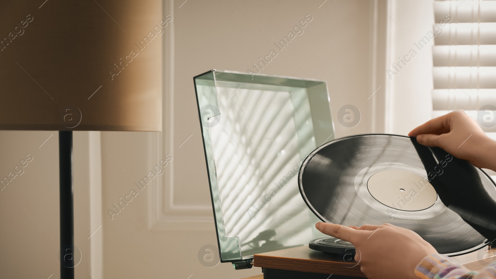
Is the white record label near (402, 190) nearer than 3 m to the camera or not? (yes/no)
yes
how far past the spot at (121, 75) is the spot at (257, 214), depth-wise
roughly 0.237 m
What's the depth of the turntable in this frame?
roughly 0.989 m
